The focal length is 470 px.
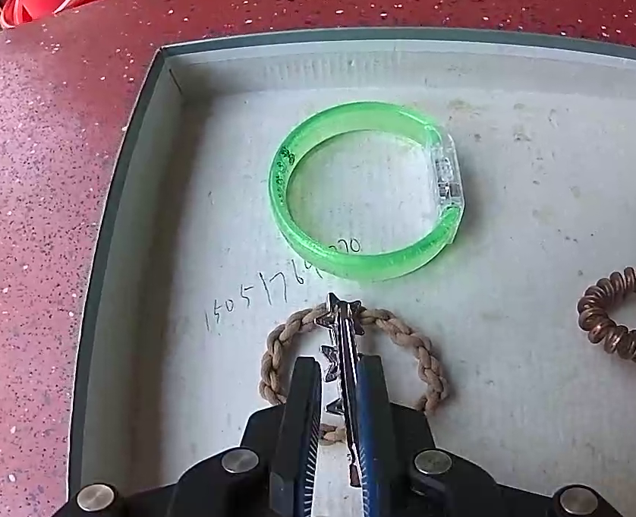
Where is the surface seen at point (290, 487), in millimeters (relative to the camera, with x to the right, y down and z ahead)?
(-5, 41, 76)

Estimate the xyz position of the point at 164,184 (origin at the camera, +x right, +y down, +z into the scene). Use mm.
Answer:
(-66, -32, 192)

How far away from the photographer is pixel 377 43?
0.606 ft

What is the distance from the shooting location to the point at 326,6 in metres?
0.243

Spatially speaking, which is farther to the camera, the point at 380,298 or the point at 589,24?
the point at 589,24

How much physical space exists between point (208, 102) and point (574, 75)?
6.97 inches

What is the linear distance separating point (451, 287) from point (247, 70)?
0.428 ft

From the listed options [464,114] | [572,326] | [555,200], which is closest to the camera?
[572,326]

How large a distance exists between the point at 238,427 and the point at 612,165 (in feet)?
0.630

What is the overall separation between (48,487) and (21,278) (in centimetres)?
9.6

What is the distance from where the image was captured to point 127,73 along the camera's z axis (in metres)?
0.237

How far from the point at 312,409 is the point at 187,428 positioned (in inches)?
2.97

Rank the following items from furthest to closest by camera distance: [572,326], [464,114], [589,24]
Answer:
[589,24]
[464,114]
[572,326]

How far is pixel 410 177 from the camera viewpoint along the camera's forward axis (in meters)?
0.185

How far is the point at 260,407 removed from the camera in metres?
0.155

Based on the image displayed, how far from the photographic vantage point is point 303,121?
0.601 ft

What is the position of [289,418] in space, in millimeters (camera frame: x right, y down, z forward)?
(-6, 34, 96)

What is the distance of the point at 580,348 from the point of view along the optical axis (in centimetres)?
15.1

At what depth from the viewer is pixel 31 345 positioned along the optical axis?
0.176 m

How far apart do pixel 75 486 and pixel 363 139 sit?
172 millimetres

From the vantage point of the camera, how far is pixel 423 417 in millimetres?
97

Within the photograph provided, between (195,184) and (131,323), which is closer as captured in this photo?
(131,323)
